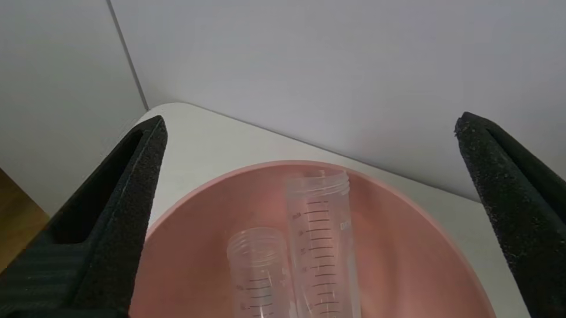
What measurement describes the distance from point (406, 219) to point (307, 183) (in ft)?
0.165

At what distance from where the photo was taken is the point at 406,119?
23.5cm

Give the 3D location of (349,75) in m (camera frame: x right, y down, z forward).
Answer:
(0.040, -0.050, 0.223)

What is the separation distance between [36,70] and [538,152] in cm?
41.1

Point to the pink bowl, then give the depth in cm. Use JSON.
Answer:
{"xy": [415, 258], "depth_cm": 18.3}

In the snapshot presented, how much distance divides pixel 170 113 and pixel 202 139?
38mm

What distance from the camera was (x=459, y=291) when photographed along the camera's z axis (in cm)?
16.2

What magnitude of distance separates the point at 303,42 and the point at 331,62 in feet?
0.066

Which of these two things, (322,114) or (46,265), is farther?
(322,114)

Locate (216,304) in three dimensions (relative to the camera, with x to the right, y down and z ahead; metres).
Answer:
(-0.035, 0.077, 0.204)

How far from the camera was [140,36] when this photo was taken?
0.260 metres

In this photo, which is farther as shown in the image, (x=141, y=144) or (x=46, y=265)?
(x=141, y=144)

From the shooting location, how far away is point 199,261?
7.64 inches

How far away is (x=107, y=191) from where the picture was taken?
9.1 centimetres

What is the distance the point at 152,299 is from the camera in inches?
6.62

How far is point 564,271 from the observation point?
0.074 metres

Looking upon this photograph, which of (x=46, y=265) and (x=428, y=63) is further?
(x=428, y=63)

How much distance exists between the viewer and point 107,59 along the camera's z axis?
11.57 inches
